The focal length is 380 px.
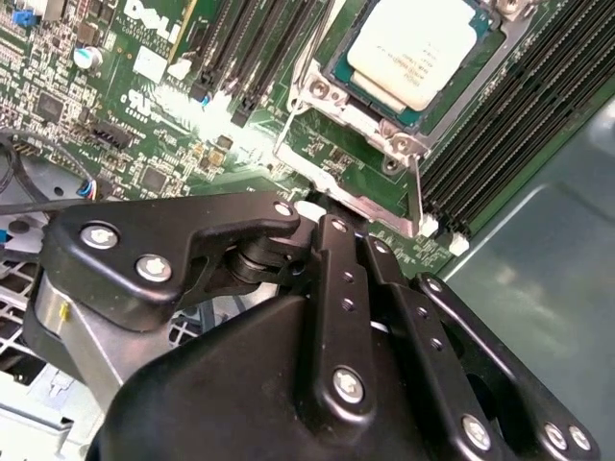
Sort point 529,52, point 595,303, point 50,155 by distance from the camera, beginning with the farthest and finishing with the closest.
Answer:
point 50,155 > point 529,52 > point 595,303

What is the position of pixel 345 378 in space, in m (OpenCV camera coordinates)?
(0.007, 0.026, 0.065)

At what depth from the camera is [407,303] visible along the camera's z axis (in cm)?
10.0

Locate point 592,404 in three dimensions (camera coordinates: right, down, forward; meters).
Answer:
(0.090, 0.056, 0.119)

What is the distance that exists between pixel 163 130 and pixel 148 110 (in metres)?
0.01

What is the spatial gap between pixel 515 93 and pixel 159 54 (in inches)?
6.45

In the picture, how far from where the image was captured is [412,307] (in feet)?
0.32

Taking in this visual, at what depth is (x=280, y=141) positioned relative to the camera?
0.19 meters

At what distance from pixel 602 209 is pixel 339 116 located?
11.6 cm

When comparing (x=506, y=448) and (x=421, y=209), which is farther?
(x=421, y=209)

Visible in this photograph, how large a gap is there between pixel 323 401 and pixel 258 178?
15.3 centimetres

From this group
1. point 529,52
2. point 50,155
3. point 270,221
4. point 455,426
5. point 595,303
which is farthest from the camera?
point 50,155

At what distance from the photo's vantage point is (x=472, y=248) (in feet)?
0.68

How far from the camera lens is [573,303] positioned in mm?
142

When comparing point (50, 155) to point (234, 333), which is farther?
point (50, 155)

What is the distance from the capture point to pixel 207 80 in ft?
0.54

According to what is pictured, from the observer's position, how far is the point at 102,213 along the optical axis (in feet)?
0.26

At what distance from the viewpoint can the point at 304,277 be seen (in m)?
0.11

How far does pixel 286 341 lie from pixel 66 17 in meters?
0.18

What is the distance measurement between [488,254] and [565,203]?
0.141 ft

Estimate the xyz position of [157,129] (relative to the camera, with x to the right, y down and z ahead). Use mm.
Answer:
(-75, -49, 190)

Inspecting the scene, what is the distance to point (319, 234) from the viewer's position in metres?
0.12

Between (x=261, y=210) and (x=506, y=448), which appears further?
(x=261, y=210)
